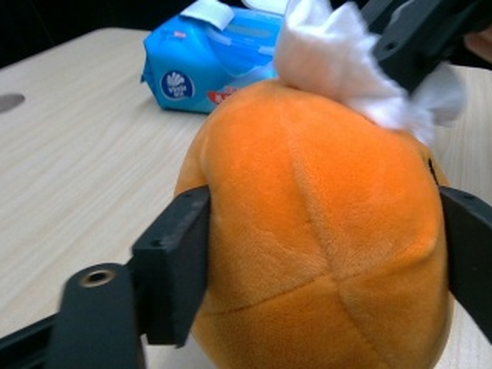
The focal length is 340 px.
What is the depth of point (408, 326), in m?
0.076
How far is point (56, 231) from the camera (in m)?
0.223
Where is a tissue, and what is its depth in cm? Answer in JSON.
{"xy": [337, 62], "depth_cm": 9.7}
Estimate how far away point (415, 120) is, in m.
0.106
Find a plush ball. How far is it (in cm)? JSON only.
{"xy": [314, 208], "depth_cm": 7.3}
